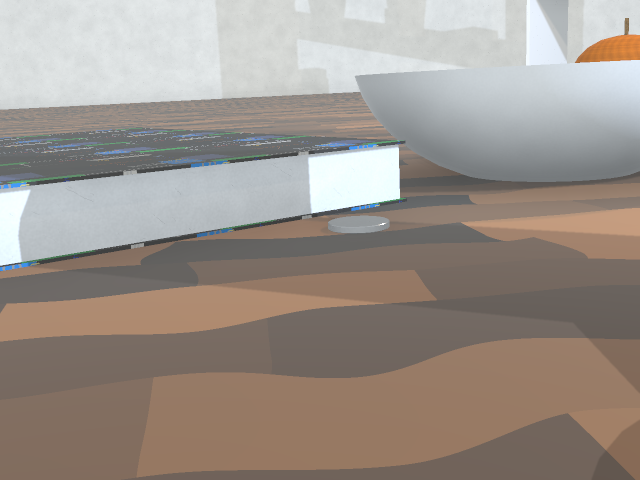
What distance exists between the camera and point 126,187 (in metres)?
0.204

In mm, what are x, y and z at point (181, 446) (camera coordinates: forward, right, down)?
(90, -17, 25)

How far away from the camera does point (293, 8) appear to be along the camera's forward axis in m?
3.185

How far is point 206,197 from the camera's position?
219mm

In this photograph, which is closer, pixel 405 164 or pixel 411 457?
pixel 411 457

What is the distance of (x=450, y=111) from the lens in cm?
26.7

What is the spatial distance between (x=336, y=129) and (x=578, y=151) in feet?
1.447

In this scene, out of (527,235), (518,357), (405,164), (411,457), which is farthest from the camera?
(405,164)

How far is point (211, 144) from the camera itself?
28.4 centimetres

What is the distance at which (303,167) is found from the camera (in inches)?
9.36

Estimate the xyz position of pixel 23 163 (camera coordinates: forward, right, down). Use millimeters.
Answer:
(241, -96, -25)

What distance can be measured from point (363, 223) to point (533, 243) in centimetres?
5.0

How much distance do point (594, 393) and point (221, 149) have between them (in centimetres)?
18.2

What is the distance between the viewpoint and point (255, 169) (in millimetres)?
227

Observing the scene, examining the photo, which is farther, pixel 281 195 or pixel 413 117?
pixel 413 117

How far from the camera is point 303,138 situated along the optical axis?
293 millimetres

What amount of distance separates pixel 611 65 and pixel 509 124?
3.8 cm
